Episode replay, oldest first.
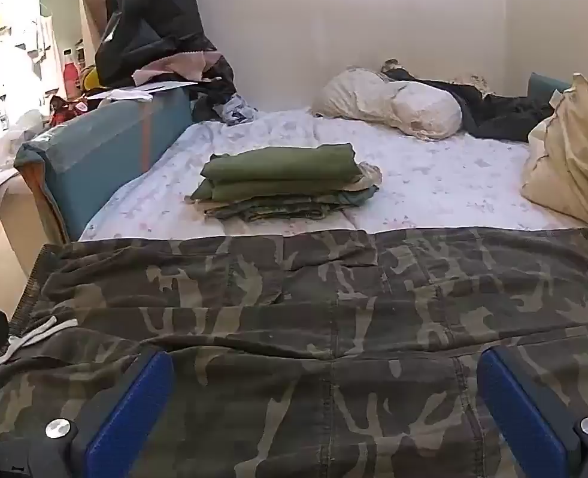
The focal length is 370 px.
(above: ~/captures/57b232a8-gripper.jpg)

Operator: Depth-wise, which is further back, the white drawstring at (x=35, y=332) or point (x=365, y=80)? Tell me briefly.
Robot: Point (x=365, y=80).
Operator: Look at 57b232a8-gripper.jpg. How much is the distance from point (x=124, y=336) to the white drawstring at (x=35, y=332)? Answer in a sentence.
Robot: My estimate is 126 millimeters.
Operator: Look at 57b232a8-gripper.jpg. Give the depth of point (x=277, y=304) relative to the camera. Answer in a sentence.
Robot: The camera is 434 millimeters from point (x=277, y=304).
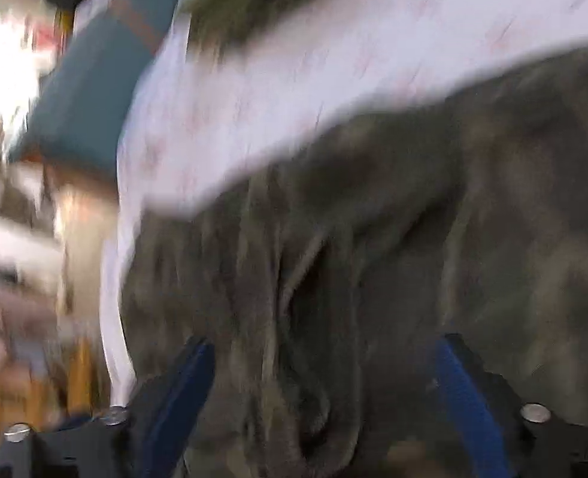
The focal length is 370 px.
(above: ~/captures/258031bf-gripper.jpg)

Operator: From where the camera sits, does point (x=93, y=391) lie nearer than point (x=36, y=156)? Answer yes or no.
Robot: no
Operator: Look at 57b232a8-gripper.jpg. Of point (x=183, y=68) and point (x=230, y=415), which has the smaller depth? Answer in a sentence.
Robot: Point (x=230, y=415) is nearer the lens.
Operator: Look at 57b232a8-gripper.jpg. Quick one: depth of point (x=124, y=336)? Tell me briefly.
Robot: Around 384 millimeters.
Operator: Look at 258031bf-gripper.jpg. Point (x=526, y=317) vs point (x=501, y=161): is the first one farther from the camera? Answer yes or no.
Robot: no
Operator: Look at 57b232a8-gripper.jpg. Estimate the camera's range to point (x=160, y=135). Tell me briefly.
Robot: Roughly 989 millimeters.
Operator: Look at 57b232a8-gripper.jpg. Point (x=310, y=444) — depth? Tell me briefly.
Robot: Estimated at 273 millimeters.
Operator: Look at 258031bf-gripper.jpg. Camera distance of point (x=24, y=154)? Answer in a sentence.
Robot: I'd estimate 440 millimeters.
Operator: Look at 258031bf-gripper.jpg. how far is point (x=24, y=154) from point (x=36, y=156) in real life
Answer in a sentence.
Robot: I'd say 23 millimeters.
